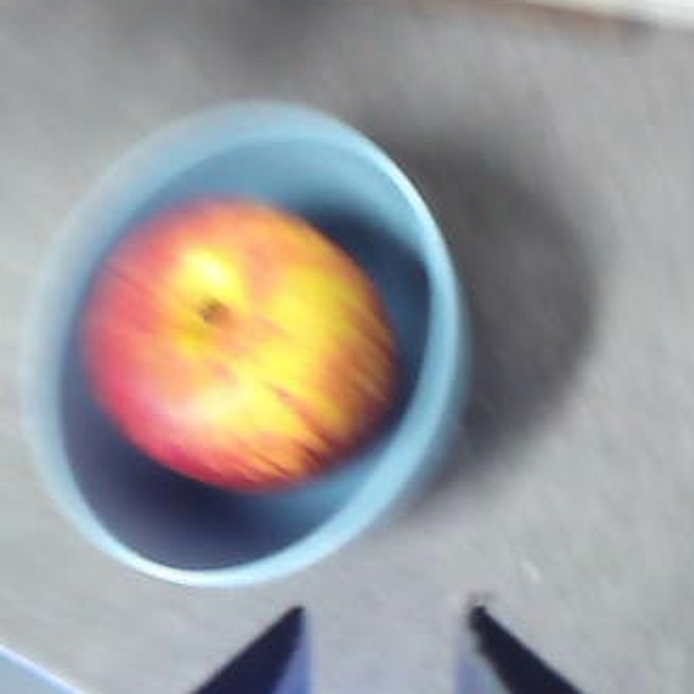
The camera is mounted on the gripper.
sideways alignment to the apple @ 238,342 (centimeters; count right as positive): -3.6
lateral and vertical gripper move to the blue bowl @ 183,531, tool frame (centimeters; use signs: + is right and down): (-5.5, 4.2)
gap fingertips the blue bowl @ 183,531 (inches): 5.3
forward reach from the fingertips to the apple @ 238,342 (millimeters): 107
